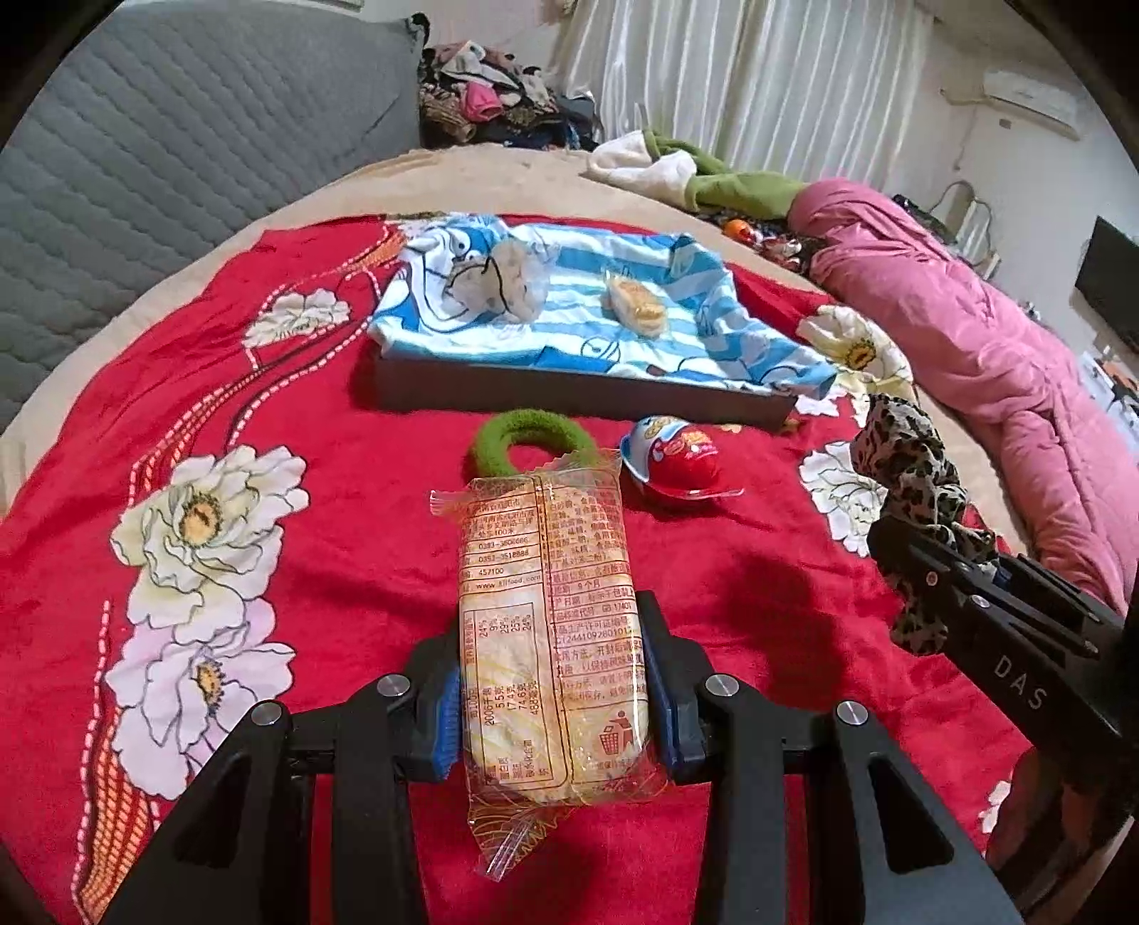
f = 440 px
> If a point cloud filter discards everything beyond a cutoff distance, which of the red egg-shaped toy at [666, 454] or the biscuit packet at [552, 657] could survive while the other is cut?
the biscuit packet
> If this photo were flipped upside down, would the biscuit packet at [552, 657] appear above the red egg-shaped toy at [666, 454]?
yes
